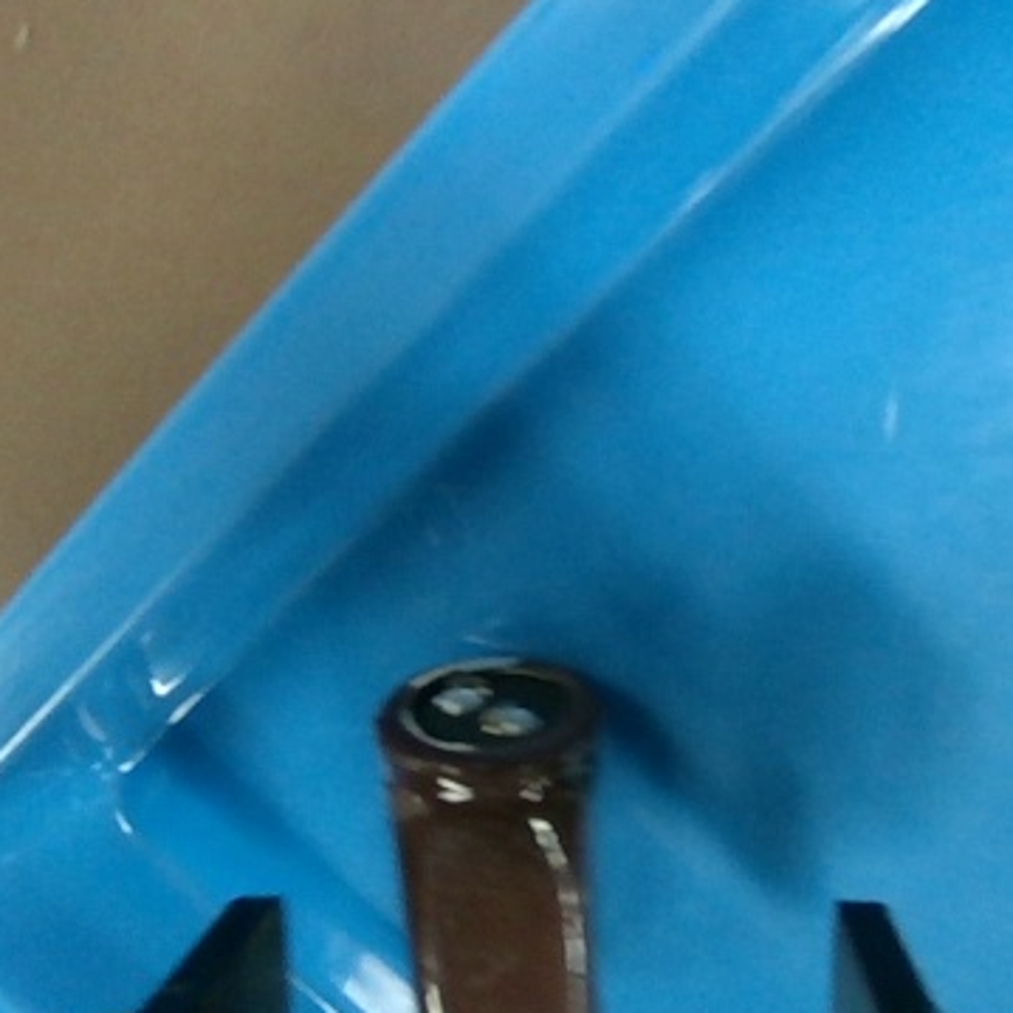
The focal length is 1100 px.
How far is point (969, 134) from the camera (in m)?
0.12
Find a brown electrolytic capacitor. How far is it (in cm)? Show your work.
Position in the image: (495, 915)
Opposite edges: (402, 893), (588, 893)
Size in the image = 588 - 402 = 186 px
True size ~ 2.5 cm
Depth = focal length * true size / size in the image = 1100 * 2.5 / 186 = 14.8 cm
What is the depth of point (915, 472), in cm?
13.9
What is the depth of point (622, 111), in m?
0.10
